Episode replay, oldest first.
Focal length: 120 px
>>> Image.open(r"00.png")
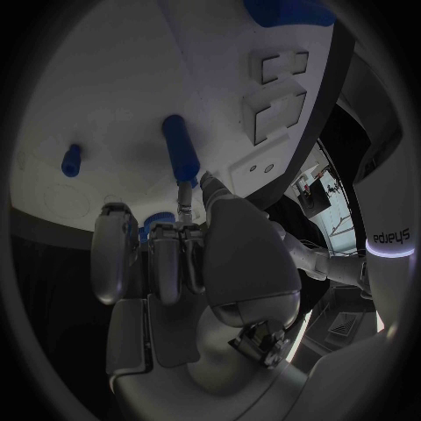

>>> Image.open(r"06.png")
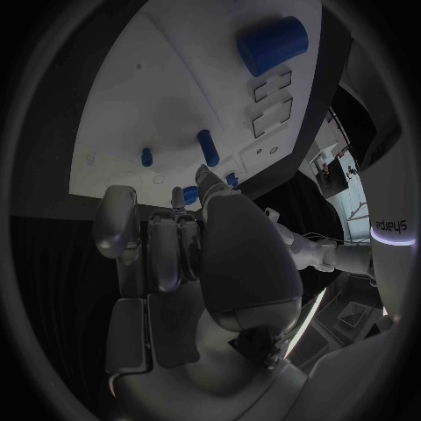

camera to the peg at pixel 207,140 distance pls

Approximately 13.2 cm.

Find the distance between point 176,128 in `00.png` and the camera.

Approximately 6.7 cm.

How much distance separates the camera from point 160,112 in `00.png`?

Approximately 6.3 cm.

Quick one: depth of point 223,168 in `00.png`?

Approximately 17.2 cm.

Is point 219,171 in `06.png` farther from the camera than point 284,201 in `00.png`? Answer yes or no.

No.

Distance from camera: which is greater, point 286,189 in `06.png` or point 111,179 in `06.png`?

Point 286,189 in `06.png`.

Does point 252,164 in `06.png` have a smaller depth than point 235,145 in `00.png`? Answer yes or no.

No.

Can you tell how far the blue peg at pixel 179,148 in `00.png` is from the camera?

Approximately 6.4 cm.

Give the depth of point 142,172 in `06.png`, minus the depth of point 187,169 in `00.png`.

10.3 cm.

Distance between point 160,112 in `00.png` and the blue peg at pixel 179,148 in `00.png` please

Approximately 2.7 cm.

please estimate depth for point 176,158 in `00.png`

Approximately 6.3 cm.

